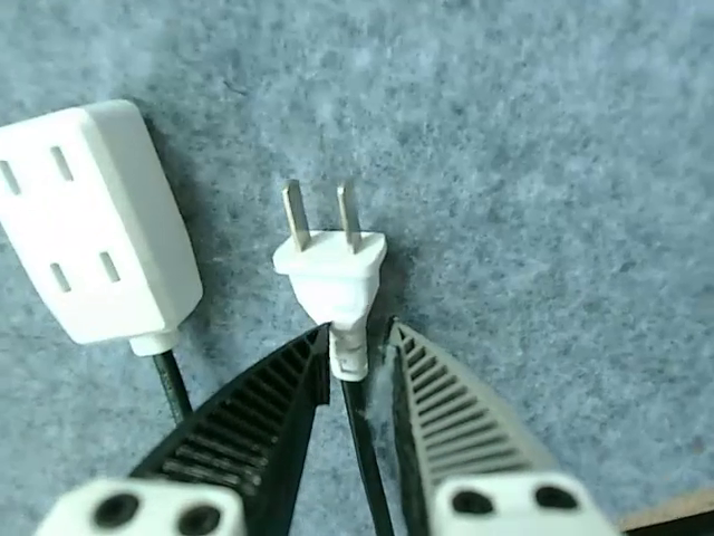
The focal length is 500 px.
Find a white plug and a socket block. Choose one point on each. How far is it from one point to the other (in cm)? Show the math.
White plug: at (330, 261), depth ≈ 10.9 cm
Socket block: at (94, 223), depth ≈ 9.9 cm
Gap across the image ≈ 4.6 cm
Depth gap = 10.9 - 9.9 = 1.0 cm
Distance = √(gap across the image² + depth gap²) = √(4.6² + 1.0²) = 4.7 cm
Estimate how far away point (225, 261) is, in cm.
12.2
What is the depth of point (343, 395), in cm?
13.5
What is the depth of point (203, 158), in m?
0.11
